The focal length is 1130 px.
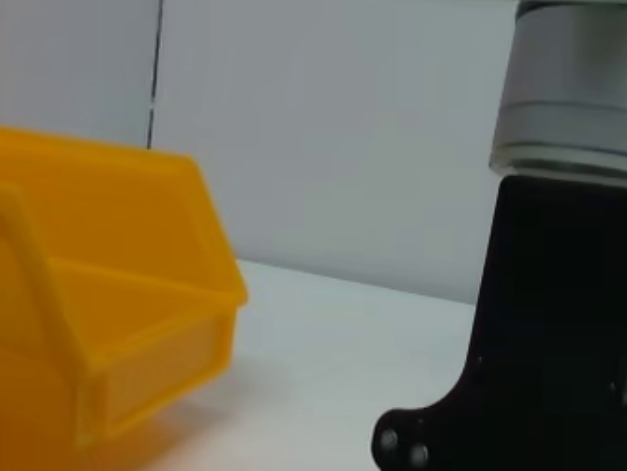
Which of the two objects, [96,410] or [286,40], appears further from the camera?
[286,40]

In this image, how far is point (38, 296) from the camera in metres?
0.41

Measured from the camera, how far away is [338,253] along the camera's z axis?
873 mm

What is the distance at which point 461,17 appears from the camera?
816 mm

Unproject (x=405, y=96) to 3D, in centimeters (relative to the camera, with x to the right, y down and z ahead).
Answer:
(6.8, -10.3, 83.8)

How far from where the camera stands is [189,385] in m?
0.49

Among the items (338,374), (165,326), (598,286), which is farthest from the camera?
(338,374)

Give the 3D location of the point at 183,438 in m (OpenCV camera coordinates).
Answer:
(-0.059, 0.092, 0.516)

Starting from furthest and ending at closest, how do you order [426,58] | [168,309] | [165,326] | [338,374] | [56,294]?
[426,58], [338,374], [168,309], [165,326], [56,294]

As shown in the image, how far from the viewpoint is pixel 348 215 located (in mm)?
865

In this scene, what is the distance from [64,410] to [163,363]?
0.06 metres

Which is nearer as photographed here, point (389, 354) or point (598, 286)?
point (598, 286)

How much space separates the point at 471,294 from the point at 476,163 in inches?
3.82

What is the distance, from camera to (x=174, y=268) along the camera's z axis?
534 mm

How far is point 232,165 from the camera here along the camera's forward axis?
2.921ft

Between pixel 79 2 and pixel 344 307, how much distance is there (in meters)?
0.28

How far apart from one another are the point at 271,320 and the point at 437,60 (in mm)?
237

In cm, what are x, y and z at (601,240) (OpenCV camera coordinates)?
(7.3, 0.1, 28.9)

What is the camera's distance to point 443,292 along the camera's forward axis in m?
0.85

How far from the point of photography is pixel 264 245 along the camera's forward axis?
35.12 inches

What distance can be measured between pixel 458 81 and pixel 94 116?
0.27 metres

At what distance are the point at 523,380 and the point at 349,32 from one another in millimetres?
579

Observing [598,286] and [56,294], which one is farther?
[56,294]
